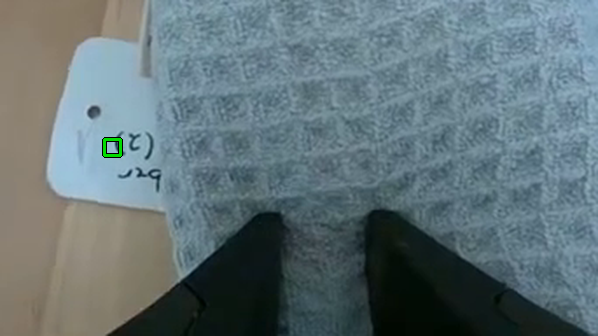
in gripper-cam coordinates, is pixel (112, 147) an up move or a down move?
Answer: Up.
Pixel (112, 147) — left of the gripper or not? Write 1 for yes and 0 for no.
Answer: 1
